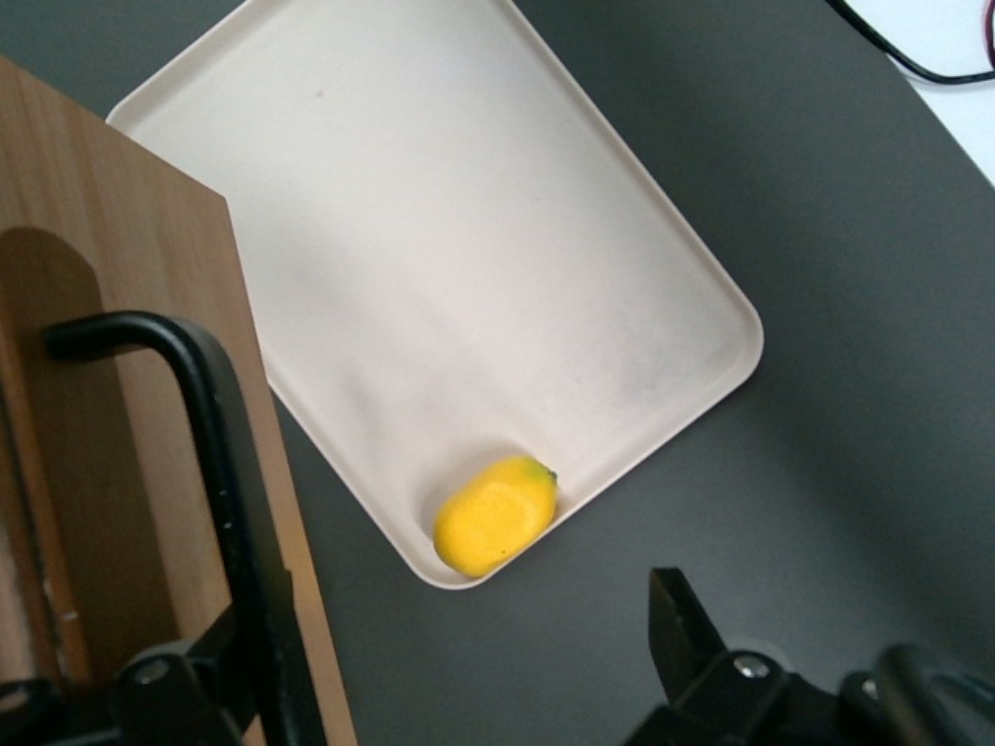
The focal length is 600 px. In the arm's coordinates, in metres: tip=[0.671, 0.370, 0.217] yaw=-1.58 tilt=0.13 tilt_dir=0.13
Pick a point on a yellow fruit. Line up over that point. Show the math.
Yellow fruit: at (495, 518)
Spot straight below the gripper: (497, 464)
Offset right in the picture ≈ -0.002 m
Offset up in the picture ≈ -0.028 m
Picture right, in the arm's axes = (cos(yaw), sin(yaw)) = (cos(-1.58), sin(-1.58)) = (-0.009, -1.000)
Picture up, in the arm's axes = (-sin(yaw), cos(yaw)) = (1.000, -0.009)
Move = offset right · picture right + offset up · picture up = -0.002 · (-0.009, -1.000) + (-0.028) · (1.000, -0.009) = (-0.028, 0.002) m
Target = tip + move = (0.671, 0.370) + (-0.028, 0.002) = (0.643, 0.372) m
Distance to move = √((-0.028)² + 0.002²) = 0.028 m
Already lined up (within 0.02 m)? 0.028 ≥ 0.02, so no
